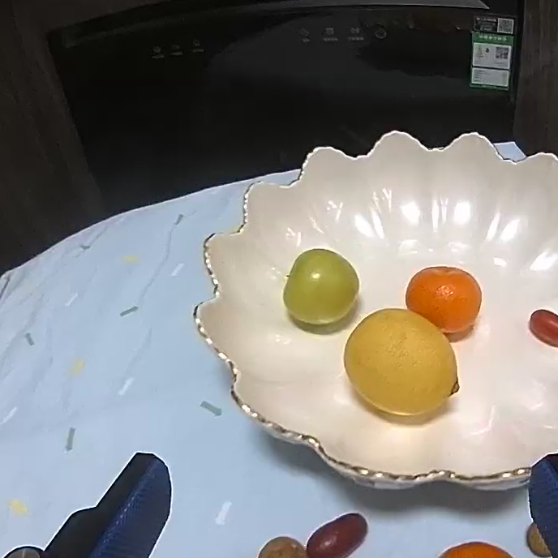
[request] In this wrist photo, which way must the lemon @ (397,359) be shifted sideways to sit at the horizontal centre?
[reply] Left.
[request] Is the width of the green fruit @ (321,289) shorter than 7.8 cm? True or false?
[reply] True.
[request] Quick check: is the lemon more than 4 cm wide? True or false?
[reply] True.
